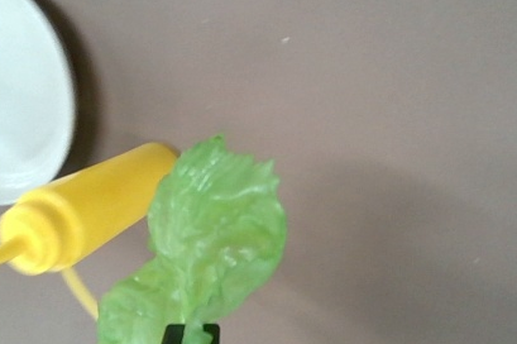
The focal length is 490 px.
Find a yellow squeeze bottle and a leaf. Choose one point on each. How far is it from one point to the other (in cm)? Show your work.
Yellow squeeze bottle: pixel (70, 215), depth: about 26.0 cm
Leaf: pixel (216, 218), depth: about 17.5 cm
Gap in the image plane: about 8.0 cm
Depth gap = 26.0 - 17.5 = 8.5 cm
Straight-line distance = sqrt(gap in the image plane^2 + depth gap^2) = sqrt(8.0^2 + 8.5^2) = 11.7 cm
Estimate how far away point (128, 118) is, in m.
0.387
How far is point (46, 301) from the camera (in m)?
0.478
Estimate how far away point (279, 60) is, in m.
0.332
